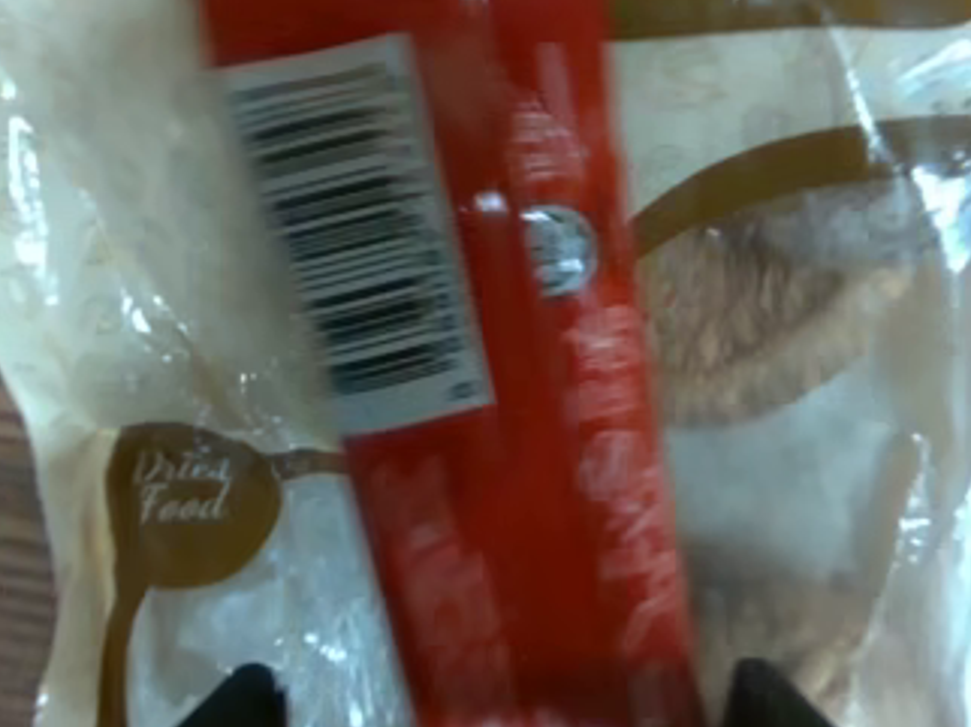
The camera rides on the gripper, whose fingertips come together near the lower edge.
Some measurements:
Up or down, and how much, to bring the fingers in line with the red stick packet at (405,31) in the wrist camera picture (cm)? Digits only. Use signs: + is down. -6.1
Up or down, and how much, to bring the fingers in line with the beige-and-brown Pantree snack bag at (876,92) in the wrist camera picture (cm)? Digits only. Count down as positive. -5.4
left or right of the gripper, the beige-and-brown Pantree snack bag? right
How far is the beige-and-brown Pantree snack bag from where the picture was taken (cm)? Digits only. 10.1
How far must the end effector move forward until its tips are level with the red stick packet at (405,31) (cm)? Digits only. 2.3
